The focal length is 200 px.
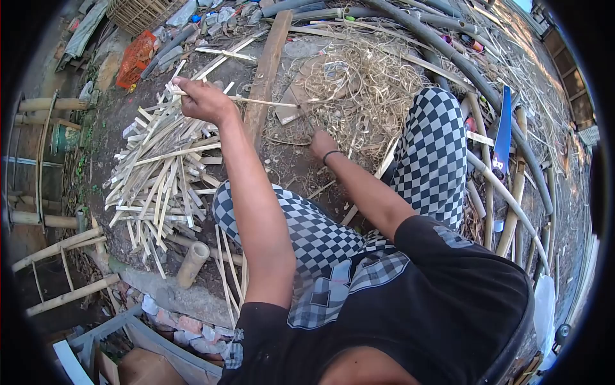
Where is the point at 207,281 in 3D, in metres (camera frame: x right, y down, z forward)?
(-0.430, 0.404, 0.726)

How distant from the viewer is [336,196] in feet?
2.229

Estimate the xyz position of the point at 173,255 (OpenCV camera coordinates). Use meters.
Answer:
(-0.640, 0.322, 0.767)

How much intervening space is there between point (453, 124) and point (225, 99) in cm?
42.0

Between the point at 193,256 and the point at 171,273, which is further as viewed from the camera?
the point at 171,273

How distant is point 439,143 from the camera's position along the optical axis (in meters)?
0.307

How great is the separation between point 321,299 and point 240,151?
0.876ft

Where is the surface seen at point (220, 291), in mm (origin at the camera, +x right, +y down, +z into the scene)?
(-354, 431, 697)

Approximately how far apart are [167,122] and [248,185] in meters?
0.602

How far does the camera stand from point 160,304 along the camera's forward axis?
669 mm

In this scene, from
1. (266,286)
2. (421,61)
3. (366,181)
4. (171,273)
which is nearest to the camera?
(266,286)

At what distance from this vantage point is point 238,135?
0.306 m

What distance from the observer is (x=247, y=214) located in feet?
1.015

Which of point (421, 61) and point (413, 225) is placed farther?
point (421, 61)

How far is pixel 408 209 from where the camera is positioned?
1.047ft

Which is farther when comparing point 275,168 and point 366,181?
point 275,168

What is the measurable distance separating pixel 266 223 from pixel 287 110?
505 millimetres

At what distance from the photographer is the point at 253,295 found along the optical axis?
27.0 centimetres

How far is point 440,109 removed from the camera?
11.32 inches

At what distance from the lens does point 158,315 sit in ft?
2.169

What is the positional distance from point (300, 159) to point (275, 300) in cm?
50.9

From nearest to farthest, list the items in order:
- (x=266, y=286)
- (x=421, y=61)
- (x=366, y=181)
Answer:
(x=266, y=286)
(x=366, y=181)
(x=421, y=61)

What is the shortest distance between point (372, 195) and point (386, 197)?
0.034 m
